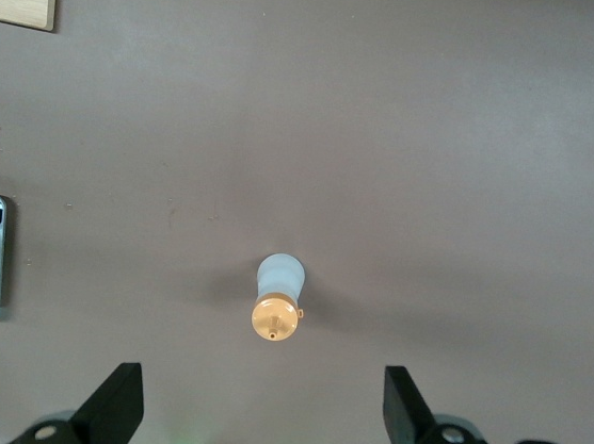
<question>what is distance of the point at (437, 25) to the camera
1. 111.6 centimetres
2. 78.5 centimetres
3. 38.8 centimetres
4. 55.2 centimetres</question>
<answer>4</answer>
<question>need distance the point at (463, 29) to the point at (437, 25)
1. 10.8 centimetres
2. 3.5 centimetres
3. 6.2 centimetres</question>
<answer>2</answer>
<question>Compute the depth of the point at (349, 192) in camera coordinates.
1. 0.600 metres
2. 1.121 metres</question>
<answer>1</answer>
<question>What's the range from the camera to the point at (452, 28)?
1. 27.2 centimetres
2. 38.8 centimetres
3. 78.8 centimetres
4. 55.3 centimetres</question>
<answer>4</answer>
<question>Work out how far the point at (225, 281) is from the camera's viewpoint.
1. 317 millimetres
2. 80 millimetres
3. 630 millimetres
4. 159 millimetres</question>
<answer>3</answer>
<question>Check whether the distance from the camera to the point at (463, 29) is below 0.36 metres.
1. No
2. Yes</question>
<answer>1</answer>
